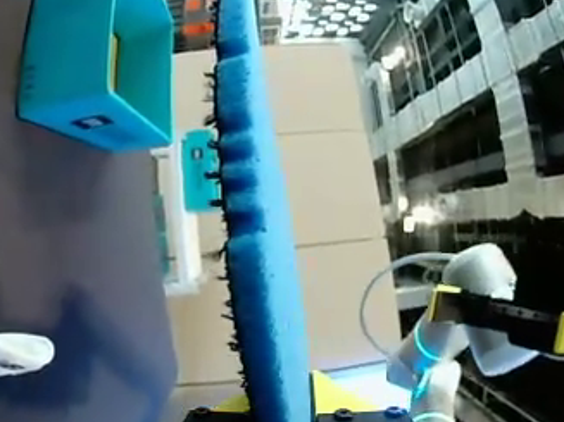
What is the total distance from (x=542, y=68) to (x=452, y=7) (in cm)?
246.6

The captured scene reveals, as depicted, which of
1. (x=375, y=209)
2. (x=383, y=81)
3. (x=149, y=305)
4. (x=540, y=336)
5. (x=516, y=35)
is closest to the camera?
(x=540, y=336)

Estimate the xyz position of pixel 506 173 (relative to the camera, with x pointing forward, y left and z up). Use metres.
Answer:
(5.088, -3.606, 0.668)

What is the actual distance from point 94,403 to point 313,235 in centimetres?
194.7

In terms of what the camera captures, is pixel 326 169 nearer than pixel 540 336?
No

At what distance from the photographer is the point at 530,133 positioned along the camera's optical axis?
4.401 m

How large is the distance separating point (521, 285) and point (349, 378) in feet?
6.741

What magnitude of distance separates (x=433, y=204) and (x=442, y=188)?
0.435m

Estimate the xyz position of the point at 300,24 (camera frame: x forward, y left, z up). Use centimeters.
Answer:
(775.1, -39.5, 436.9)

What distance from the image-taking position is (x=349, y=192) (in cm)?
243.0

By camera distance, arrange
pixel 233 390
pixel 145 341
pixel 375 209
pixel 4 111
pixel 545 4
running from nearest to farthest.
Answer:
1. pixel 4 111
2. pixel 145 341
3. pixel 233 390
4. pixel 375 209
5. pixel 545 4

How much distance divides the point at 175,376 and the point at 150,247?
0.396 metres

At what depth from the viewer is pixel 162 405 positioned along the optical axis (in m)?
0.815

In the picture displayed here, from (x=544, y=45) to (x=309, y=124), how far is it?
161.16 inches

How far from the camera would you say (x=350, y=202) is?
7.918 feet

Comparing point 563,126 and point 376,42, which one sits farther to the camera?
point 376,42

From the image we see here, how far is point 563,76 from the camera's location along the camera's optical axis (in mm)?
3813

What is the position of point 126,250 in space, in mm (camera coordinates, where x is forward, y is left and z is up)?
(768, 351, -85)

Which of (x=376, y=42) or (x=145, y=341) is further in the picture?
(x=376, y=42)

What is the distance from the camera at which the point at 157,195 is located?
1.898m

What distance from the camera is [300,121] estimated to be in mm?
2525

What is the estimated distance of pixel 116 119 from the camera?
488mm

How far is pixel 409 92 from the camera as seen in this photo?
25.006 feet
